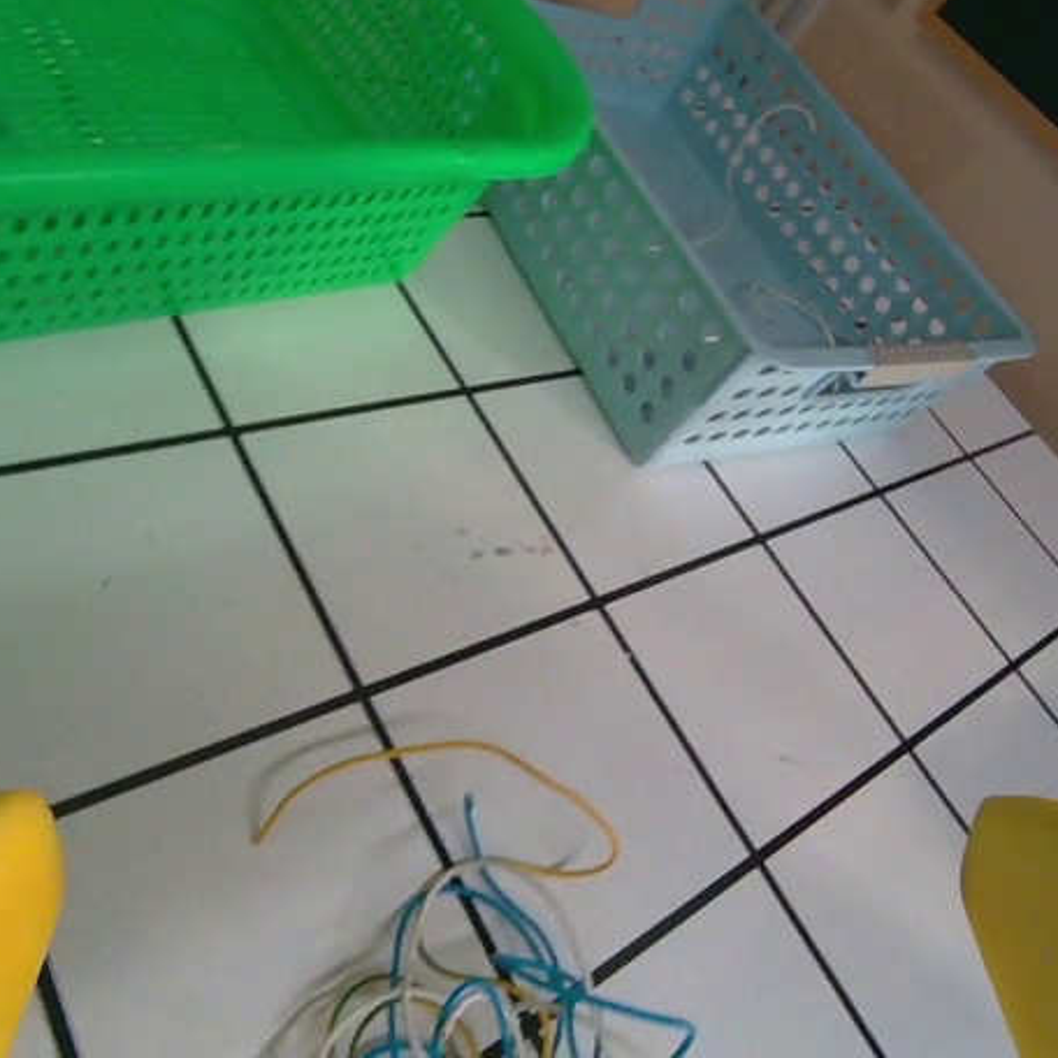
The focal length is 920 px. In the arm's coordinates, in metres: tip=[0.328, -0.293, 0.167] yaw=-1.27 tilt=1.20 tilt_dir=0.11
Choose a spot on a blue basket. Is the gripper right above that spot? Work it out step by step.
Blue basket: pixel (850, 351)
Where the gripper would land: below the image
Offset right in the image ≈ 0.176 m
Offset up in the image ≈ 0.231 m
Image right, in the arm's axes = (cos(yaw), sin(yaw)) = (cos(-1.27), sin(-1.27)) = (0.296, -0.955)
Image up, in the arm's axes = (-sin(yaw), cos(yaw)) = (0.955, 0.296)
Move = offset right × image right + offset up × image up = 0.176 × (0.296, -0.955) + 0.231 × (0.955, 0.296) = (0.273, -0.100) m
Goal = tip + move = (0.328, -0.293) + (0.273, -0.100) = (0.601, -0.393) m
Distance to move = √(0.273² + (-0.100)²) = 0.291 m
Lined up (within 0.02 m)? 0.291 ≥ 0.02, so no
